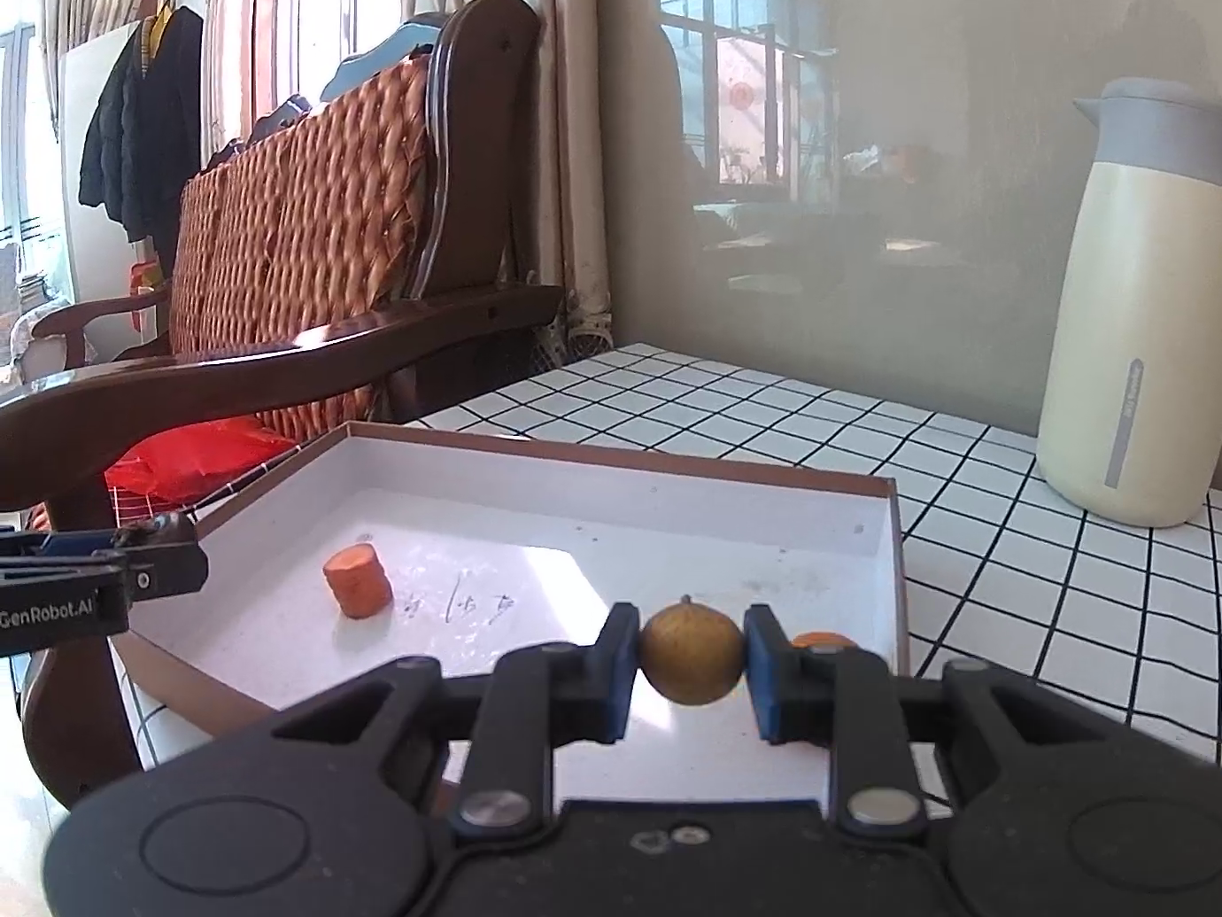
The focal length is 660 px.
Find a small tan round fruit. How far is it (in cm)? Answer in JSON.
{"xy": [692, 656], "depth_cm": 12.5}
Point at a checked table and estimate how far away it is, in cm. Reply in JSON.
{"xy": [1063, 570], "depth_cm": 31.6}
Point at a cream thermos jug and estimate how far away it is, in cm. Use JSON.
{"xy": [1151, 322], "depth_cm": 30.5}
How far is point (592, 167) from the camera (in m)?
0.664
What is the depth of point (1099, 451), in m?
0.348
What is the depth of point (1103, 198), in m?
0.315
